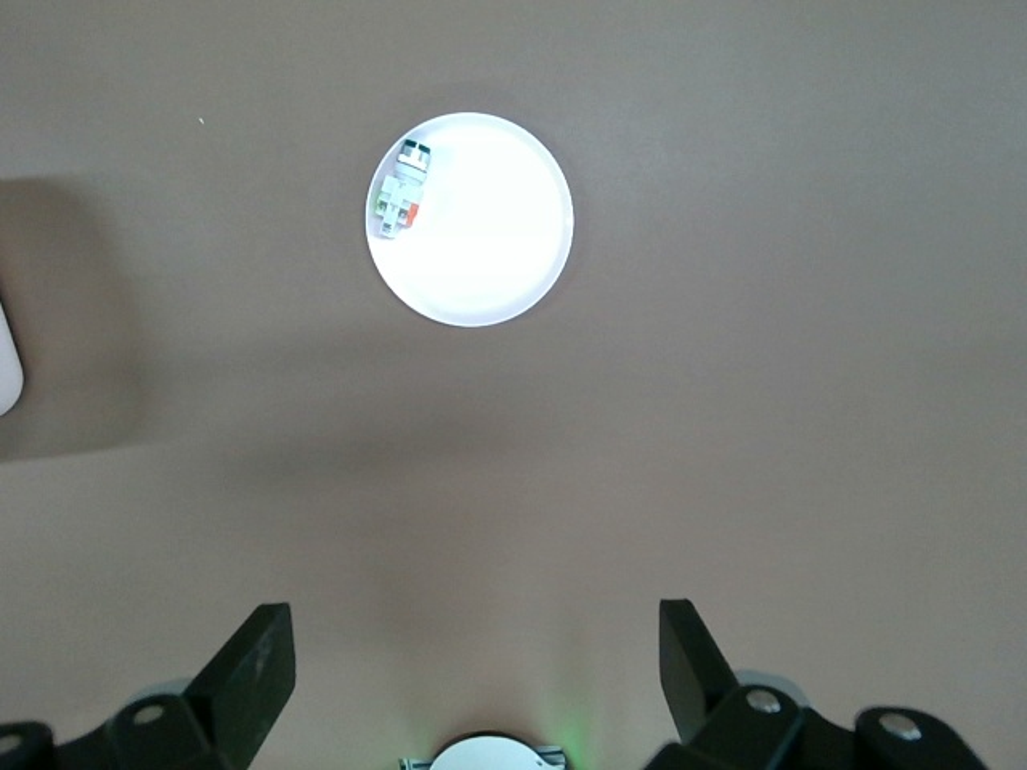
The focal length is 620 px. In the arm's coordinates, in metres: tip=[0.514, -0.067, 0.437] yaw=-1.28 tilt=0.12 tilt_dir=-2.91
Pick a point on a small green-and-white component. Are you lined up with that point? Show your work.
Small green-and-white component: pixel (398, 193)
Going straight down, the gripper lands at: (504, 342)
Gap right in the image ~ -0.087 m
Gap up in the image ~ 0.136 m
Image right, in the arm's axes = (cos(yaw), sin(yaw)) = (cos(-1.28), sin(-1.28)) = (0.287, -0.958)
Image up, in the arm's axes = (-sin(yaw), cos(yaw)) = (0.958, 0.287)
Move = gap right * image right + gap up * image up = -0.087 * (0.287, -0.958) + 0.136 * (0.958, 0.287) = (0.105, 0.122) m
Target = tip + move = (0.514, -0.067) + (0.105, 0.122) = (0.619, 0.055) m
Distance to move = sqrt(0.105**2 + 0.122**2) = 0.161 m
Lined up (within 0.02 m)? 0.161 >= 0.02, so no
